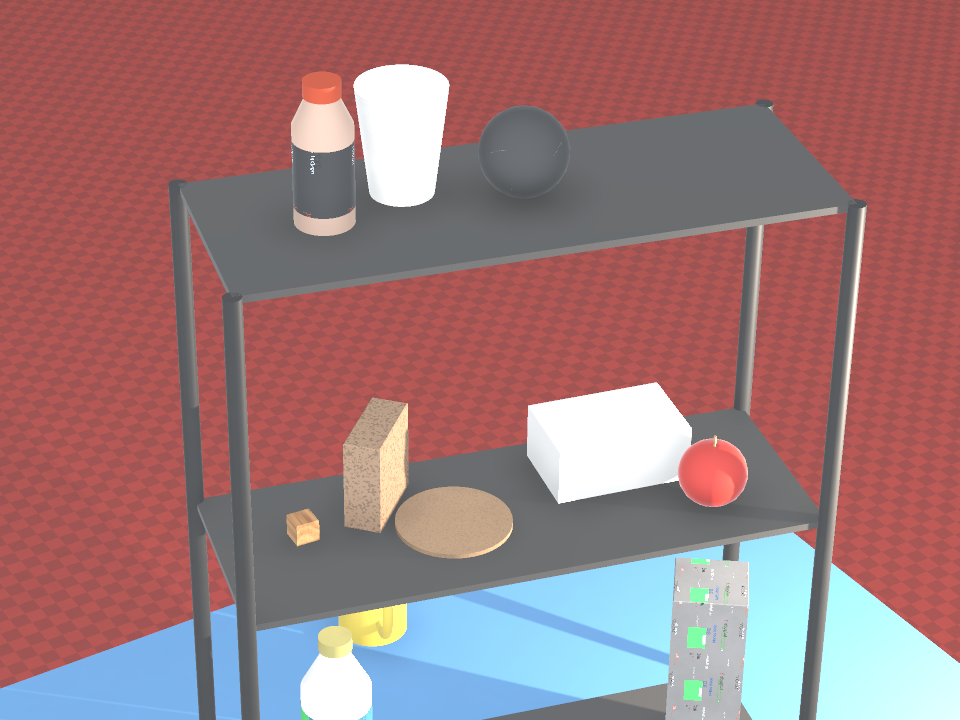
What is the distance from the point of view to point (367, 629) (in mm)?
2604

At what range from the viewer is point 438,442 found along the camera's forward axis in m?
4.533

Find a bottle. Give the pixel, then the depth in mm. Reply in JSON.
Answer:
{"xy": [336, 681], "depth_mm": 2324}

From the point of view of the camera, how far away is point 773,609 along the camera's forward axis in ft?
8.771

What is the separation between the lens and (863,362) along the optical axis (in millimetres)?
4769

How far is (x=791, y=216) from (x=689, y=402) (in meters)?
2.568

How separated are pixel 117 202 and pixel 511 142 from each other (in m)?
3.279

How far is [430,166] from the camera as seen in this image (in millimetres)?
2080

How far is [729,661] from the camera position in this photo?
7.805ft

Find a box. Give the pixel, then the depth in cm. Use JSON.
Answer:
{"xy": [607, 442], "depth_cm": 226.6}

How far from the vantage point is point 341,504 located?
2277 mm

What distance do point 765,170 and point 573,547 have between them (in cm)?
35.4

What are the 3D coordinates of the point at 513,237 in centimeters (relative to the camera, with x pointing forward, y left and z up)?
(205.1, -2.6, 9.5)

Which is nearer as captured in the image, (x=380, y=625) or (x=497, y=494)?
(x=497, y=494)

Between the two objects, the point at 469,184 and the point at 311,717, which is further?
the point at 311,717

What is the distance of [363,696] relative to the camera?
2337 mm

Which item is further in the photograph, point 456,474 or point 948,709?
point 948,709

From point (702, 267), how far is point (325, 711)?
2.825 meters

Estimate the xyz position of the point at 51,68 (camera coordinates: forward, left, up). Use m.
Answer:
(5.767, 0.930, 0.632)
